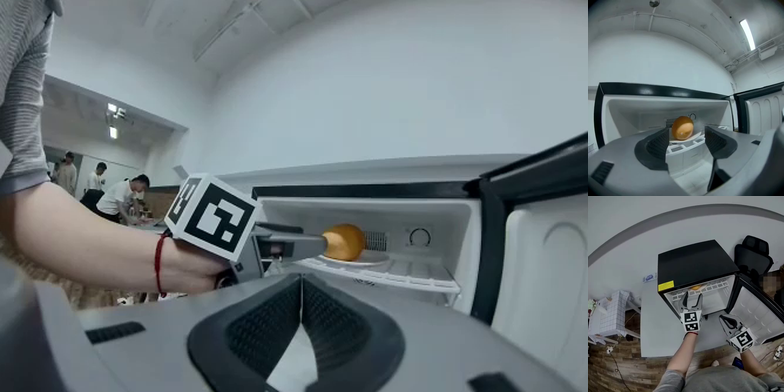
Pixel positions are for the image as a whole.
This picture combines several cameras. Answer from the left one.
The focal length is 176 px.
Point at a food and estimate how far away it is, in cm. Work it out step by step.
Position in the image: (345, 241)
Endpoints: (343, 224), (343, 261)
Size in the image = 261 - 224 = 37 px
Physical size ~ 6.5 cm
Depth = focal length * physical size / size in the image = 176 * 6.5 / 37 = 30.9 cm
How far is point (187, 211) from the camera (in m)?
0.144
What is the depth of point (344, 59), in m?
1.169
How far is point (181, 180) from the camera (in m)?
2.485
